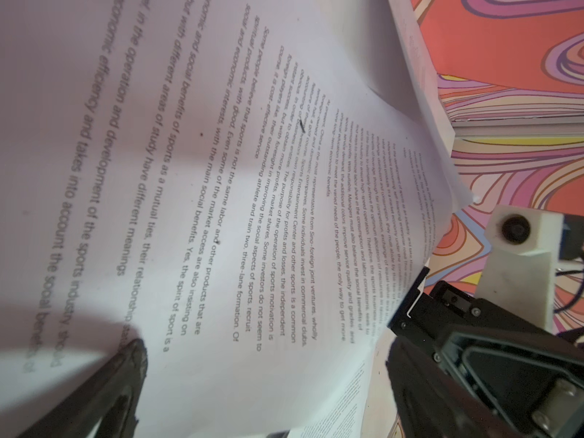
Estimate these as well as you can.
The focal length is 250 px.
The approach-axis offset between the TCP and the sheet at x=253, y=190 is 2.2 inches.
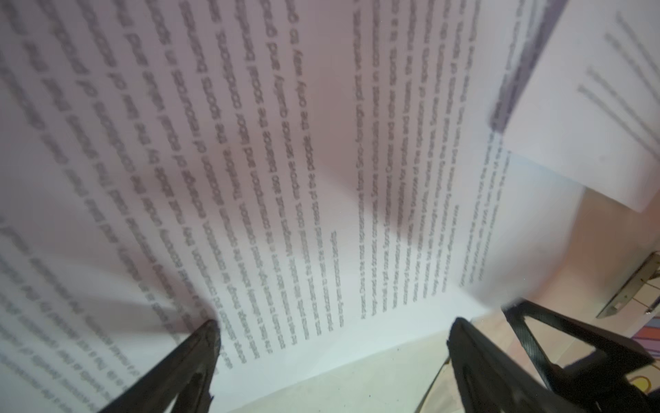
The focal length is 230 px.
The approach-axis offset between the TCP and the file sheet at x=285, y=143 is 0.6 inches.
